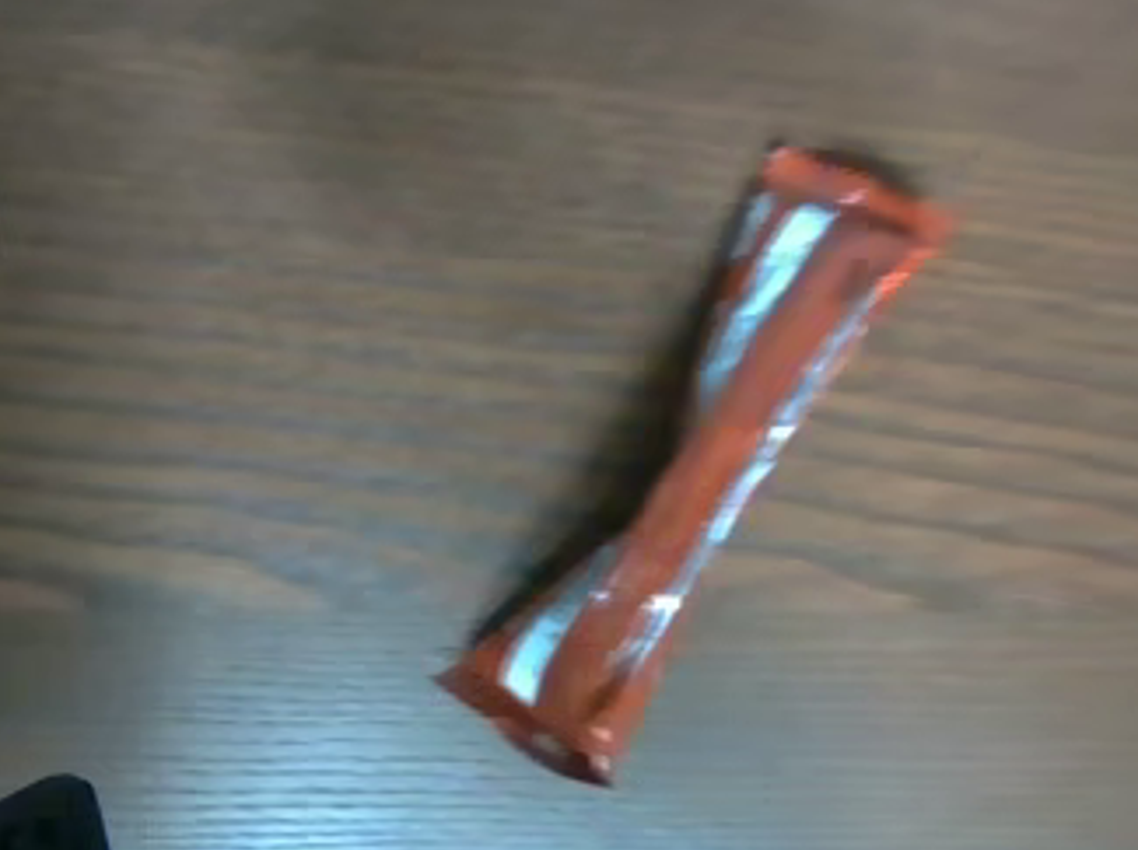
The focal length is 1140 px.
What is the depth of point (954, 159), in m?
0.322
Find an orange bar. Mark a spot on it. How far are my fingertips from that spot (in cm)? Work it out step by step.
Where the fingertips would meet: at (641, 844), depth ≈ 9.5 cm
Orange bar: at (835, 243), depth ≈ 28.9 cm
Forward = object depth - fingertip depth = 28.9 - 9.5 = 19.4 cm
Right of the fingertips ≈ 4.7 cm
Down from the fingertips ≈ -8.4 cm
Total distance = √(forward² + right² + down²) = √(19.4² + 4.7² + (-8.4)²) = 21.7 cm
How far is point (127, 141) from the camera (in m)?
0.284
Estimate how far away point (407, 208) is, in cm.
29.6
